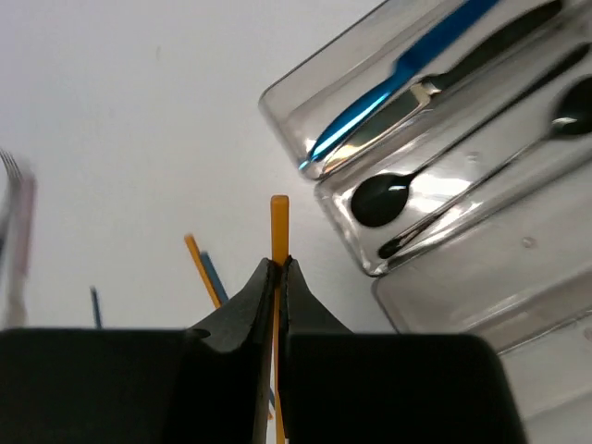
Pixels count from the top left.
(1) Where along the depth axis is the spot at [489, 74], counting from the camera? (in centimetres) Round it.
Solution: Roughly 28 centimetres.
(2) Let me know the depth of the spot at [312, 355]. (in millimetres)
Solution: Roughly 33 millimetres.
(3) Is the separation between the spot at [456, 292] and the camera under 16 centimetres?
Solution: Nope.
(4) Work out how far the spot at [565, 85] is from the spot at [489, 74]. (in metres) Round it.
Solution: Roughly 0.05 metres.
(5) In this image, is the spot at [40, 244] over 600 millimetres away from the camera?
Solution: Nope.
